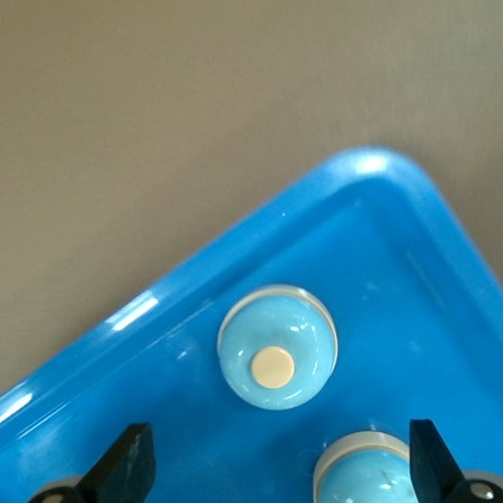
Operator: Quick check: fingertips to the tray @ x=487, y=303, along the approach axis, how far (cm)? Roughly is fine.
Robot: 5 cm
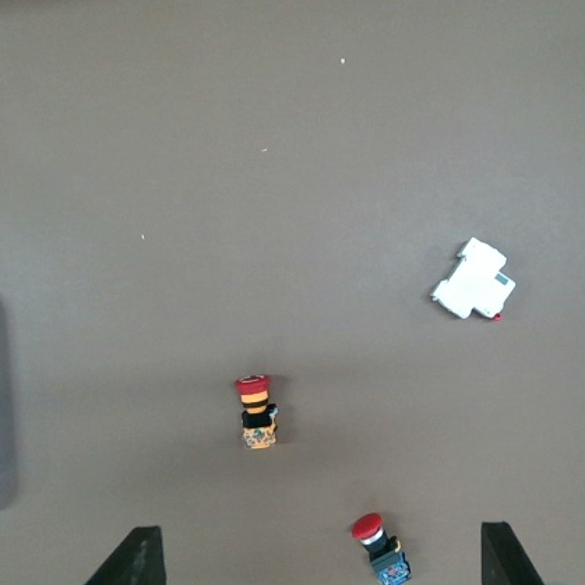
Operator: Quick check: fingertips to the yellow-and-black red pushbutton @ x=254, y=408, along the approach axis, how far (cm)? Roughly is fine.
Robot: 42 cm
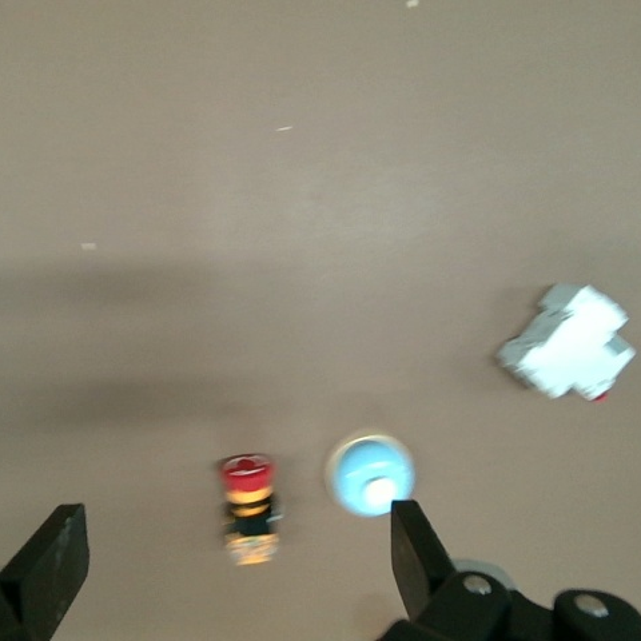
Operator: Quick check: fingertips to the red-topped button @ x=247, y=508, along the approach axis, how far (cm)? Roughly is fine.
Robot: 21 cm
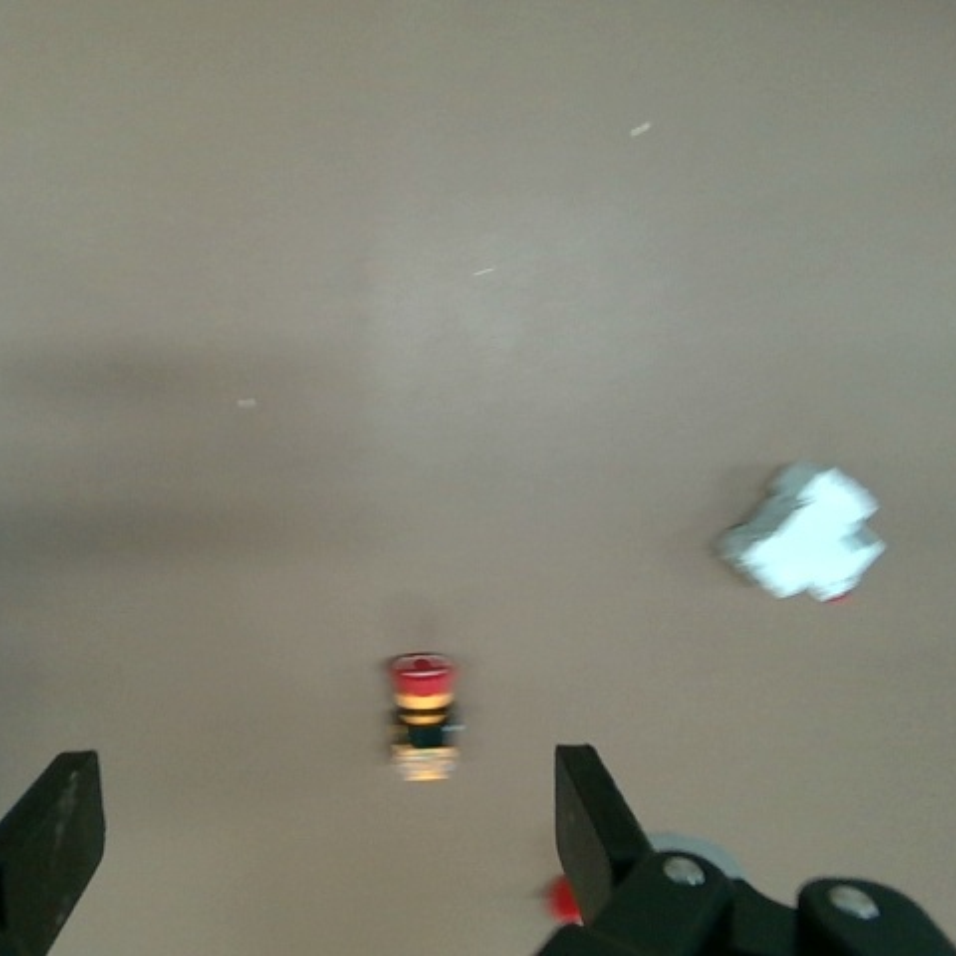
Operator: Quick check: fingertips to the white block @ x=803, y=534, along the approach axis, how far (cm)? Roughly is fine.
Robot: 32 cm
